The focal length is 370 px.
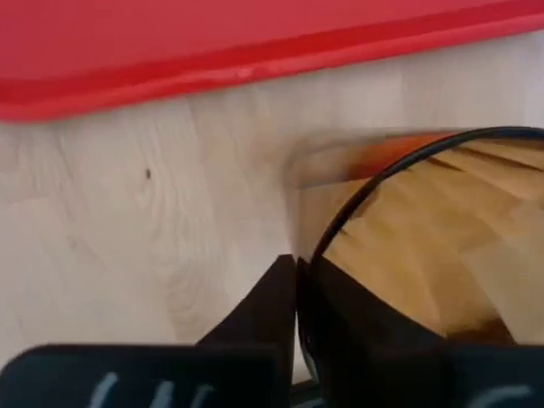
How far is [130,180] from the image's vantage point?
8.68 inches

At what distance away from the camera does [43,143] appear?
20.3 centimetres

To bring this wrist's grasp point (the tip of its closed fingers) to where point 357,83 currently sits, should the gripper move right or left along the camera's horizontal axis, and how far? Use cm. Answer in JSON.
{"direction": "right", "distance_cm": 4.8}

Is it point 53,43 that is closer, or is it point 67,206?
point 53,43

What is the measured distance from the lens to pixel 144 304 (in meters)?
0.244

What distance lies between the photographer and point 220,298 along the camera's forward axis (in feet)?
0.840

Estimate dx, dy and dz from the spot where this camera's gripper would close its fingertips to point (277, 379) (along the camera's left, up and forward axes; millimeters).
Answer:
(6, 2, -74)

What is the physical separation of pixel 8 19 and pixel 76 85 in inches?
1.76

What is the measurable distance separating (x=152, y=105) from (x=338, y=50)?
0.111 metres

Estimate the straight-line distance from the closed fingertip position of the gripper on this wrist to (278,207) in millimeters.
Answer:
140

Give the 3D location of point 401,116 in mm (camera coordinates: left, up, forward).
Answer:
(-87, 59, 251)

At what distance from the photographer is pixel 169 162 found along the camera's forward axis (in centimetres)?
22.3

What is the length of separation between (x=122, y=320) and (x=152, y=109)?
0.141m

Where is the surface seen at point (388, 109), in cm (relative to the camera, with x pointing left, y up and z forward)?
(-7.7, 6.3, 24.7)

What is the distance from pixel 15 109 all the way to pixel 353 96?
7.59 inches

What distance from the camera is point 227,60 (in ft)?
0.669

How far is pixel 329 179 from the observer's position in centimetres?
24.5

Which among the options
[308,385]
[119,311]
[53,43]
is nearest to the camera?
[53,43]

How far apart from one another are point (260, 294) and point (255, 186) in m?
0.167

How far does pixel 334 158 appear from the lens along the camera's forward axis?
24.6cm

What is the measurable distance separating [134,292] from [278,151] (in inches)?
5.25

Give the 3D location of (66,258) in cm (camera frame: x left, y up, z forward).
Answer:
(12.9, -3.4, 22.4)

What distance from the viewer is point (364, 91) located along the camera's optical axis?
240 millimetres

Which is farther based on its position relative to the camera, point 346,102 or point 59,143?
point 346,102

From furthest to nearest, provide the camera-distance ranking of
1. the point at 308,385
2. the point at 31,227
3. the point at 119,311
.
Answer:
the point at 308,385 > the point at 119,311 > the point at 31,227

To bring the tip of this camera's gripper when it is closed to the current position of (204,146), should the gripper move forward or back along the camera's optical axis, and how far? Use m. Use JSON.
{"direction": "forward", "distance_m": 0.116}

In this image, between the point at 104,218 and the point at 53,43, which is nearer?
the point at 53,43
